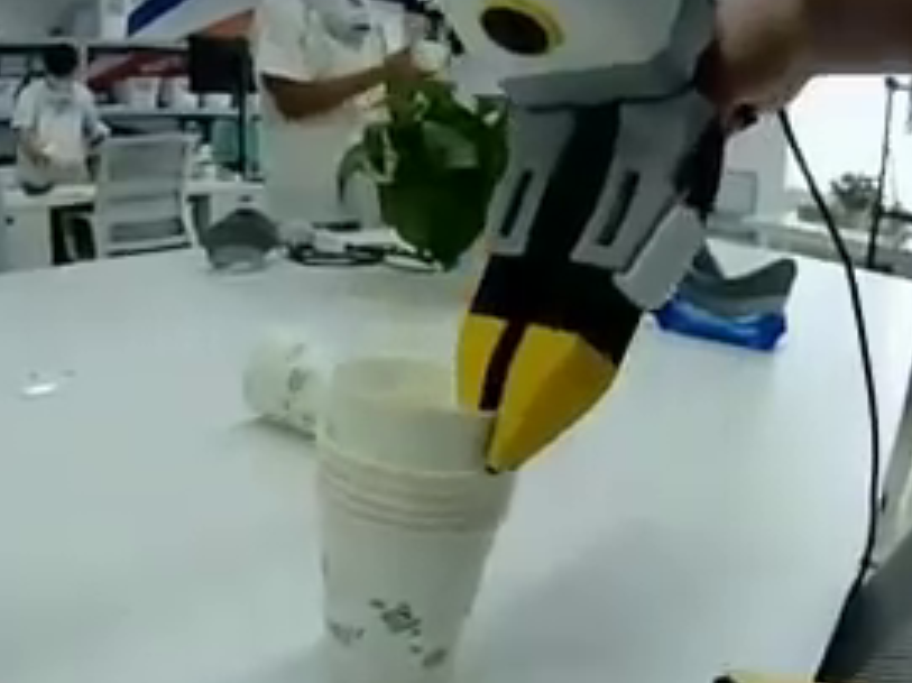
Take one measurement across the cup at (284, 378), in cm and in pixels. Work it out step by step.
Actual span ≈ 6.6 cm
Edge pixels: (273, 423), (295, 335)
Apparent span = √((295 − 273)² + (423 − 335)²) = 91 px
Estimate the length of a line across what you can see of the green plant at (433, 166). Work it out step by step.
Actual span ≈ 19.5 cm
Edge pixels: (393, 226), (474, 106)
Apparent span = √((474 − 393)² + (226 − 106)²) = 145 px
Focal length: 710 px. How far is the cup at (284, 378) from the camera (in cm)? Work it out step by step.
Distance = focal length × actual span / apparent span = 710 × 6.6 / 91 = 51.5 cm
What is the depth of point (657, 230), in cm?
19.1
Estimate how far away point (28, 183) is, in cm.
306.5
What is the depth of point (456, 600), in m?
0.244
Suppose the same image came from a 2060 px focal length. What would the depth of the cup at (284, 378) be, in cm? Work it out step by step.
Distance = focal length × actual span / apparent span = 2060 × 6.6 / 91 = 149.4 cm
